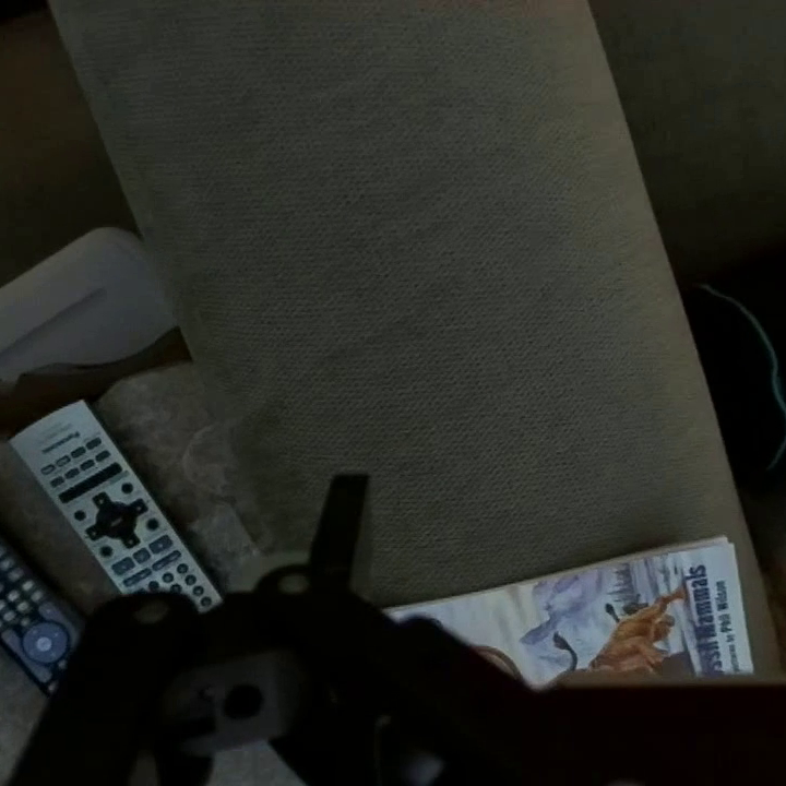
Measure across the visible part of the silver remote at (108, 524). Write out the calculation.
Real size ~ 4.8 cm
Endpoints: (84, 542), (150, 495)
Size in the image = sqrt((150 - 84)**2 + (542 - 495)**2) = 81 px
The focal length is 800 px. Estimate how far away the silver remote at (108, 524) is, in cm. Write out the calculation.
Depth = focal length * real size / size in the image = 800 * 4.8 / 81 = 47.4 cm
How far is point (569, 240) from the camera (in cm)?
38.9
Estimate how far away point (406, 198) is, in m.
0.37
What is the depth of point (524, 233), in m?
0.38
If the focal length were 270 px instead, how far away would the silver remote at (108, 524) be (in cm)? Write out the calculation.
Depth = focal length * real size / size in the image = 270 * 4.8 / 81 = 16.0 cm
